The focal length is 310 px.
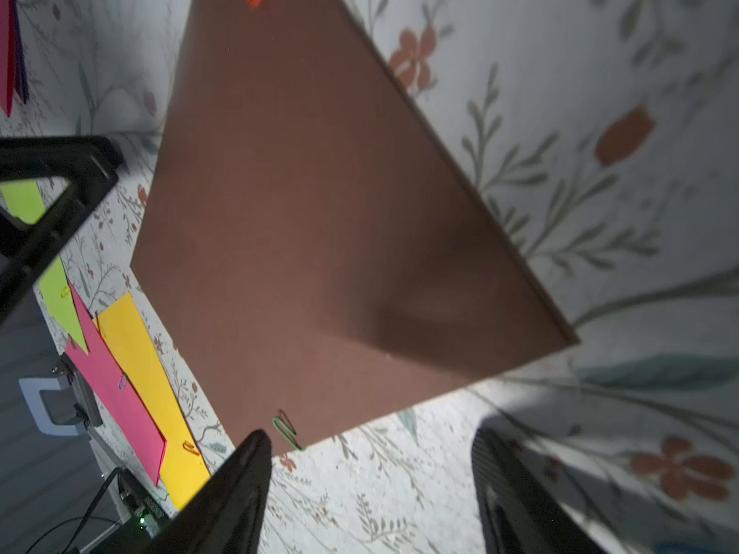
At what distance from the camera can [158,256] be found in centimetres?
18.7

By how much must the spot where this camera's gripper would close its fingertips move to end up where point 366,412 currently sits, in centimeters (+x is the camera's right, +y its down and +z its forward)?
(-0.3, 0.0, 2.6)

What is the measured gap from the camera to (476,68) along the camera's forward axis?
0.068 metres

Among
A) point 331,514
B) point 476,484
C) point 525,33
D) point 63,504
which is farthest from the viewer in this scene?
point 63,504

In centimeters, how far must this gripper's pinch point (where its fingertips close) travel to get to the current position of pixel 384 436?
2.6

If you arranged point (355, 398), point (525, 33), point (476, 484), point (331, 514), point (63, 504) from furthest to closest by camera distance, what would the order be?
1. point (63, 504)
2. point (331, 514)
3. point (355, 398)
4. point (476, 484)
5. point (525, 33)

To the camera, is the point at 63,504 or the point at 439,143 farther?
the point at 63,504

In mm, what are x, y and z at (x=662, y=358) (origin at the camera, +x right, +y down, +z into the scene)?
(61, 16, 64)

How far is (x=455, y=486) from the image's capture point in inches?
4.21

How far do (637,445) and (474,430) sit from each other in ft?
0.130

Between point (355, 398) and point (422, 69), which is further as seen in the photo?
point (355, 398)

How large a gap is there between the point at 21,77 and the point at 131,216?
6.15 inches

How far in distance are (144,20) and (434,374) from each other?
0.175m

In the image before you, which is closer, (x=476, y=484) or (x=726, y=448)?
(x=726, y=448)

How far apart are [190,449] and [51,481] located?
58.7 centimetres

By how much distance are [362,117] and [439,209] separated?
0.107 feet

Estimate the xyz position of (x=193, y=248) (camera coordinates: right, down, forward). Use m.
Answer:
(-0.090, -0.014, 0.161)

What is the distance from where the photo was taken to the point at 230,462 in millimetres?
80

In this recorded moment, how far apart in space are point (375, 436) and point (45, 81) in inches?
11.78

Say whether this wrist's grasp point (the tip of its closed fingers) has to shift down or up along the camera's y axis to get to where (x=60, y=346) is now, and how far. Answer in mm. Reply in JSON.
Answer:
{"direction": "down", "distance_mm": 49}

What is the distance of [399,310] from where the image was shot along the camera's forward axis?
99mm

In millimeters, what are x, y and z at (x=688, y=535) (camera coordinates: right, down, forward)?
(73, 55, 71)

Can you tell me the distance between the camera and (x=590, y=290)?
67mm

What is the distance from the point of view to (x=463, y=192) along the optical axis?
7.7cm

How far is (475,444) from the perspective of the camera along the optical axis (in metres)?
0.095

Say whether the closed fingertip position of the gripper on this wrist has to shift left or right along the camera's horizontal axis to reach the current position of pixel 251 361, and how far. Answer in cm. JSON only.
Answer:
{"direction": "left", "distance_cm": 6.3}

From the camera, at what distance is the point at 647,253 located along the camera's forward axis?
60mm
